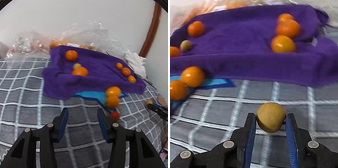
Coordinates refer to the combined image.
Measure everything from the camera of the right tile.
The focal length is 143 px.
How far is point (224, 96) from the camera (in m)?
0.180
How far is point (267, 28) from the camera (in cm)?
28.4
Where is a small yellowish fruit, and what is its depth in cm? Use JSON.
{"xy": [271, 117], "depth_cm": 11.6}
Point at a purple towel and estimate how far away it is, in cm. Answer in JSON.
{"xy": [240, 48], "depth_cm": 24.4}
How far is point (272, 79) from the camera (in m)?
0.186
